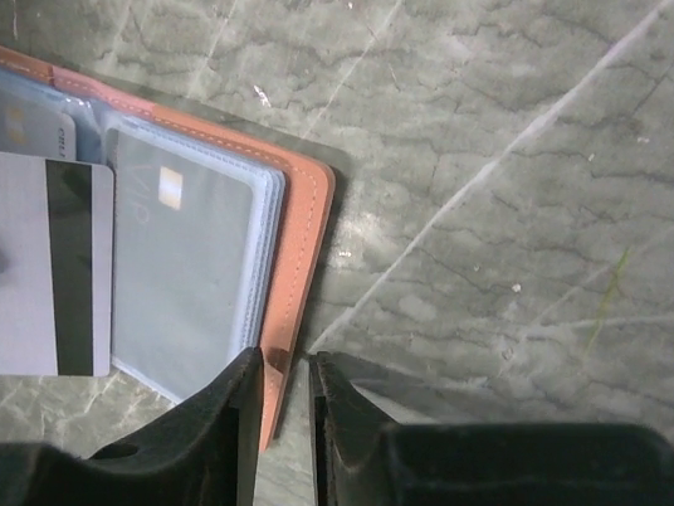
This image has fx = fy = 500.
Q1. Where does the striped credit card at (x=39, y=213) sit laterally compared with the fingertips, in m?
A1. Left: 0.080 metres

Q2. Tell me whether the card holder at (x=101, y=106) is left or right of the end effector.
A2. Left

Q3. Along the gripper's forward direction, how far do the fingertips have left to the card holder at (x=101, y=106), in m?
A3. 0.055 metres

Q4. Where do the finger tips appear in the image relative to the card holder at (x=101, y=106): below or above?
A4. Below

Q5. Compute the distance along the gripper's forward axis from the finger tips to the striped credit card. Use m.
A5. 0.035 metres

